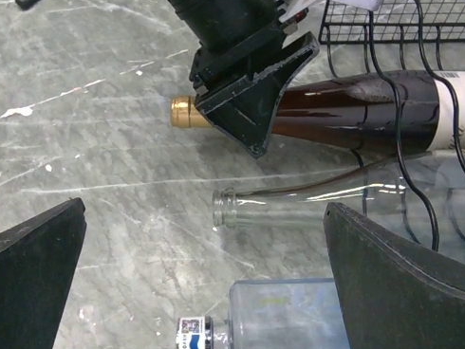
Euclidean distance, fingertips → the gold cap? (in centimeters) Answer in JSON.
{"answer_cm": 21.1}

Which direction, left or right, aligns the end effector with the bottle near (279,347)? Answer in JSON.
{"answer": "right"}

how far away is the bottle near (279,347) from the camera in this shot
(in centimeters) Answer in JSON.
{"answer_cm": 23.7}

